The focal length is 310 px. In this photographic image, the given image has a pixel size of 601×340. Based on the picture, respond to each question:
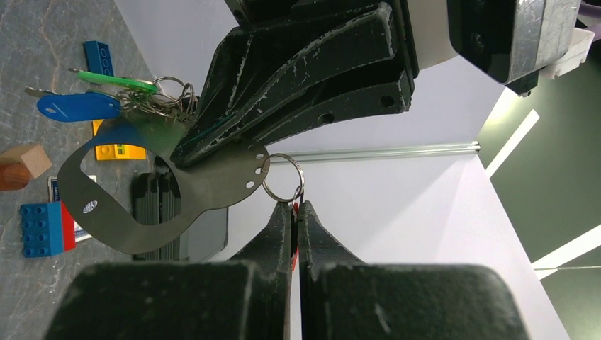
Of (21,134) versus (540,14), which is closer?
(540,14)

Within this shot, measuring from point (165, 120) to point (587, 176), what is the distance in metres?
2.820

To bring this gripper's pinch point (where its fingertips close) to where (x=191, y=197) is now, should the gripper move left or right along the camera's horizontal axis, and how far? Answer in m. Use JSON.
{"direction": "left", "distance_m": 0.048}

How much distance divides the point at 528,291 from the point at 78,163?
38.42 inches

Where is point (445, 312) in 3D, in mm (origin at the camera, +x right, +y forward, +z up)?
(15, 31, -14)

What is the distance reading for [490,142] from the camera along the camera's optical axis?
265.4 centimetres

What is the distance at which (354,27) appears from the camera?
0.417 ft

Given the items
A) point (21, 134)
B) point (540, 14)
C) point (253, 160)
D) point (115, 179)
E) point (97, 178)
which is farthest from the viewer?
point (115, 179)

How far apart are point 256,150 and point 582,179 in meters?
2.800

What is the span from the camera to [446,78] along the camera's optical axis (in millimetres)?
819

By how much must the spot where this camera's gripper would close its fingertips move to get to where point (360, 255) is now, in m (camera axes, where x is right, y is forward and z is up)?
(0.172, 0.699, -0.217)

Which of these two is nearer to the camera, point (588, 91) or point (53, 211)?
point (53, 211)

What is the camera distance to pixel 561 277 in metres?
2.043

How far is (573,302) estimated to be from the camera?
6.412 feet

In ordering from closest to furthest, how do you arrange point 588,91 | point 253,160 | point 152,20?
point 253,160
point 152,20
point 588,91

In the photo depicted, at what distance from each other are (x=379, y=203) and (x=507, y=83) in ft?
2.778

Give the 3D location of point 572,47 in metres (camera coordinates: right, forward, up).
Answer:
(0.104, 0.116, 0.047)

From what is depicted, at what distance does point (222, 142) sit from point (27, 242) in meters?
0.356

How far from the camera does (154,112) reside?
0.610 ft

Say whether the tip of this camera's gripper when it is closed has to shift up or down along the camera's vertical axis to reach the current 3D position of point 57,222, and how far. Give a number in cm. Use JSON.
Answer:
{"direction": "down", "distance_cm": 4.5}

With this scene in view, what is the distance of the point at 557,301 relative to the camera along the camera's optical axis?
2.032 metres

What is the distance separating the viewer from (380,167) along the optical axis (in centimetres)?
101.3

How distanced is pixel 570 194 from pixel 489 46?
2772 millimetres

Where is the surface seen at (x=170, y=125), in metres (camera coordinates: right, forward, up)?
(-0.077, 0.183, 0.028)

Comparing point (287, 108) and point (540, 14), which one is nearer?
point (540, 14)

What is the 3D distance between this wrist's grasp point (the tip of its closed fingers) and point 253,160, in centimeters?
3.0

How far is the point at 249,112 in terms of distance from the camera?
148mm
